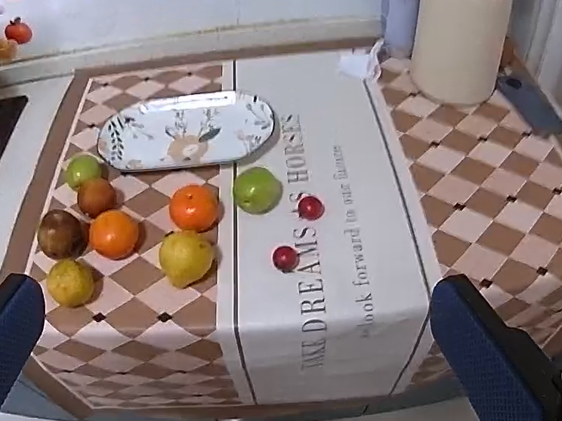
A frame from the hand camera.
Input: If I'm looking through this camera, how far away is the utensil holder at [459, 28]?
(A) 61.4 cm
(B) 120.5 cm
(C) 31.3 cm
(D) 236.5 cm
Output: A
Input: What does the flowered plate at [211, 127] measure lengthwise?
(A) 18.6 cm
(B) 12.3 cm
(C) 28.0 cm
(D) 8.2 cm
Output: C
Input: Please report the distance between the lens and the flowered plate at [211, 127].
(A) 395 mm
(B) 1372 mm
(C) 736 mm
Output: C
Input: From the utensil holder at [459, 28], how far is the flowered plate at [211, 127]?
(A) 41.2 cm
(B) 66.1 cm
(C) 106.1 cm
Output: A
